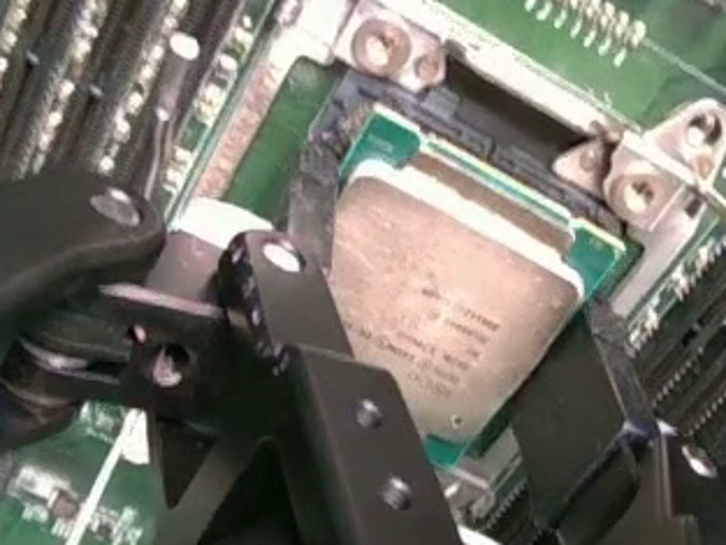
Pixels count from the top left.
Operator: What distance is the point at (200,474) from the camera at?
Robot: 10.3 cm.
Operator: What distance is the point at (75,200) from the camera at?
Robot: 10.4 cm.
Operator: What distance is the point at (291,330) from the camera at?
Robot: 10.0 cm.
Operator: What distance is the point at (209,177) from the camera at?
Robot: 15.0 cm.
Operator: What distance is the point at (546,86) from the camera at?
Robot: 13.8 cm.
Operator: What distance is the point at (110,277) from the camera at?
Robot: 10.2 cm.
